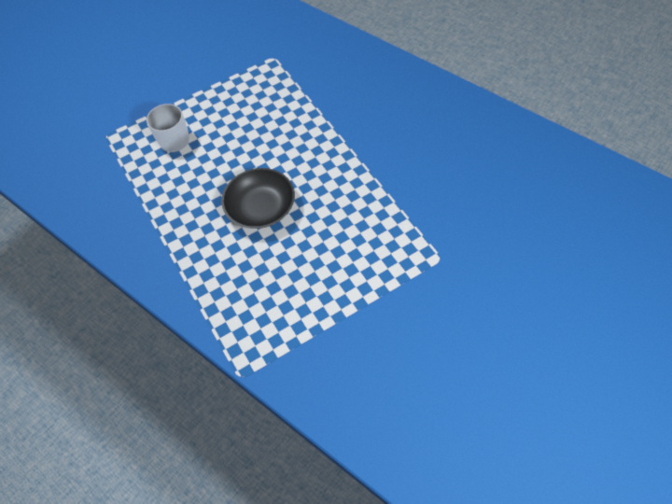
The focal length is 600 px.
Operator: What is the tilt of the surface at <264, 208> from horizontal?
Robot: 0°
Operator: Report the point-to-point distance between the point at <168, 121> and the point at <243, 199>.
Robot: 7.0 inches
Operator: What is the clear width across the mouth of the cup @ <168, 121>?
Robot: 1.8 inches
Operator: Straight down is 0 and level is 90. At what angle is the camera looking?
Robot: 30°
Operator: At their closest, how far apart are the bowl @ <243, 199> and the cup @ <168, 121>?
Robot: 4.2 inches
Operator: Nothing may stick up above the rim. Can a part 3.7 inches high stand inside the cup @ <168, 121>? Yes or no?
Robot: No
